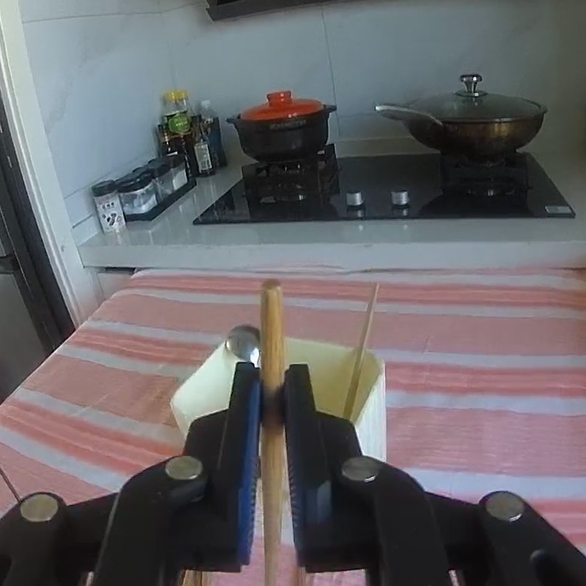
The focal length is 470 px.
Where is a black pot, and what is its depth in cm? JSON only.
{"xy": [304, 135], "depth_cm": 99.2}
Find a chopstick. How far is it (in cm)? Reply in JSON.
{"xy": [367, 317], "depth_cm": 64.6}
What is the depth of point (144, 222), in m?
1.036
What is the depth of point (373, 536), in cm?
6.6
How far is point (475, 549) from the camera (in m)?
0.063
